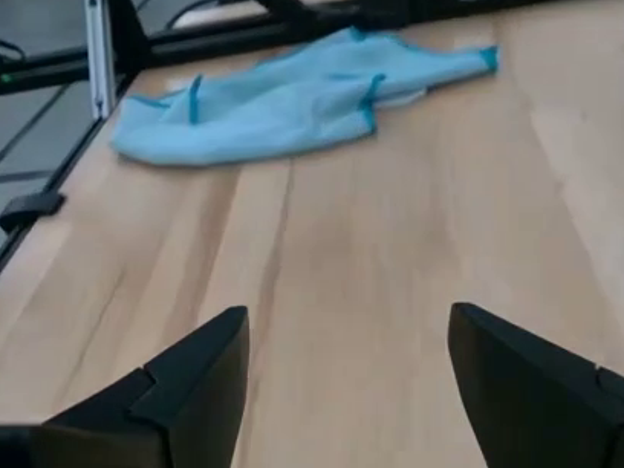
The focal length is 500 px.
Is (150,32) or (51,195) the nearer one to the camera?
(51,195)

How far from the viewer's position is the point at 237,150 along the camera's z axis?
0.430 metres

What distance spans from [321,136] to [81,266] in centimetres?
21.8

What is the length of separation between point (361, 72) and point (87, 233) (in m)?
0.291

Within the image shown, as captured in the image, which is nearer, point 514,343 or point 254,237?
point 514,343

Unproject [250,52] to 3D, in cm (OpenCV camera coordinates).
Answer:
(-7.7, -22.2, 60.8)

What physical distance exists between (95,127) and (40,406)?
34.8 centimetres

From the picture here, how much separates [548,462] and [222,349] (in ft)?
0.169

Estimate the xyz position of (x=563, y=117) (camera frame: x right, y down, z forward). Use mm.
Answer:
(195, -91, 389)

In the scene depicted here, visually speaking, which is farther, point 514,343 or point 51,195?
point 51,195

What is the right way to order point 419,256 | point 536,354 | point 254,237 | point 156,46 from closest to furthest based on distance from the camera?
point 536,354 < point 419,256 < point 254,237 < point 156,46

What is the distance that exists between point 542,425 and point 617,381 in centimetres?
1.2

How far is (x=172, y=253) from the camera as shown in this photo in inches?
14.27

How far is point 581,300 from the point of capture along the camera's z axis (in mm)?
268

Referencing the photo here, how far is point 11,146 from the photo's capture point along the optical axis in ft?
8.266

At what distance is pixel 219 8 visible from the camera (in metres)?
0.719

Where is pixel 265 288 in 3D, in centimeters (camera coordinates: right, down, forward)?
(-3.0, 3.5, 31.9)

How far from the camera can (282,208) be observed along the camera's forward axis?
0.375 metres

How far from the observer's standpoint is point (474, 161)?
371 millimetres

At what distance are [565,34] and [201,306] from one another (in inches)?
16.89

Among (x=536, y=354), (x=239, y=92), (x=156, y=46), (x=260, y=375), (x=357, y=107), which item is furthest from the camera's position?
(x=156, y=46)

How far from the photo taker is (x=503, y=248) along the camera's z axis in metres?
0.305

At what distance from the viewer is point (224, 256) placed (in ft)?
1.144
